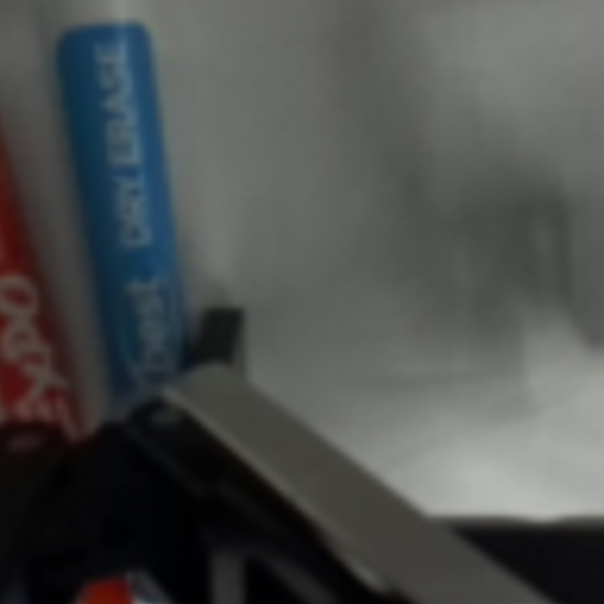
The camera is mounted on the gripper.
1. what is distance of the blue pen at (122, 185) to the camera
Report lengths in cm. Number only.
13.4
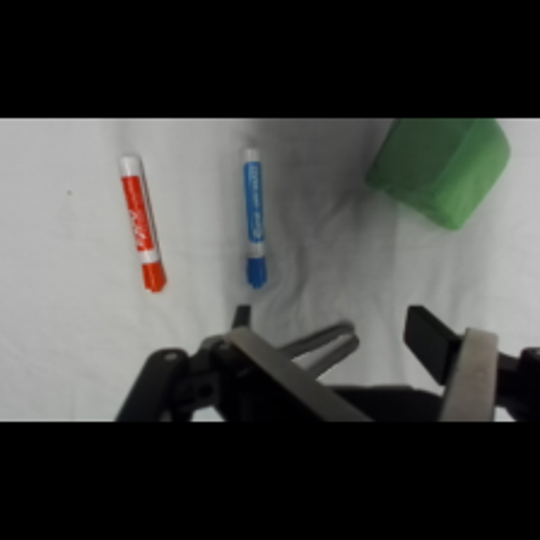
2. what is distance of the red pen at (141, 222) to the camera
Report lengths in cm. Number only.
27.2
